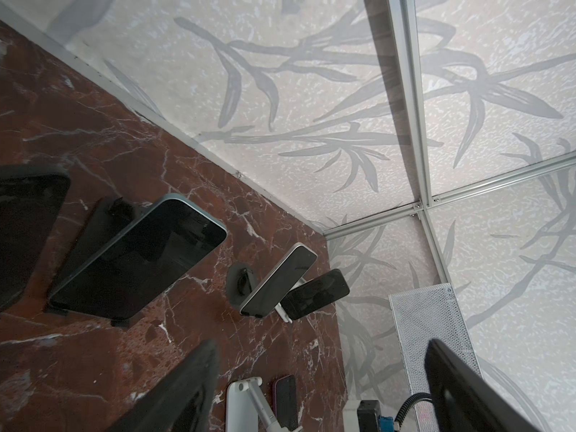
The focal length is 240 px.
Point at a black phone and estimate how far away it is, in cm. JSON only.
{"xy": [327, 288], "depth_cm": 52.2}
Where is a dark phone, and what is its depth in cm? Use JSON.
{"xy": [163, 243], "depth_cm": 22.2}
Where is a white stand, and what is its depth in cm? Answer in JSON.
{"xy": [247, 405], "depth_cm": 38.2}
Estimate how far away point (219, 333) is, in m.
0.383
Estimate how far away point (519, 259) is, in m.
0.708
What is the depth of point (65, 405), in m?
0.216
